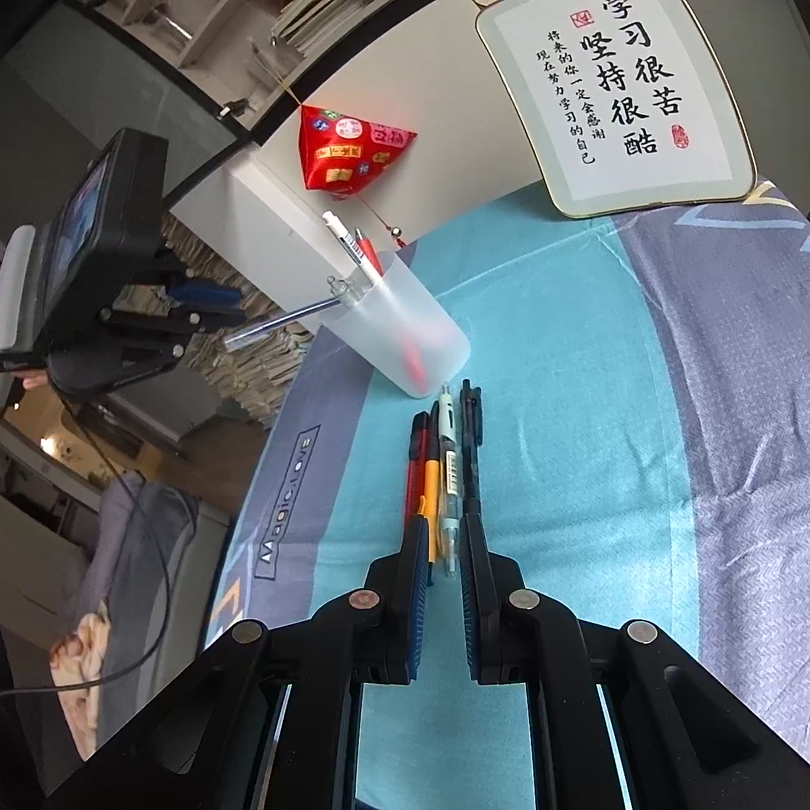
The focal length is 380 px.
- Would a 4 cm slot accommodate the frosted cup at (399, 327) widthwise? Reply YES or NO.
- NO.
- between the red fabric ornament at (343, 153) and the frosted cup at (399, 327) which is further from camera
- The red fabric ornament.
- Let me check the distance from the frosted cup at (399, 327) to the red fabric ornament at (343, 153). I need it in cm.
- Approx. 43.9 cm.
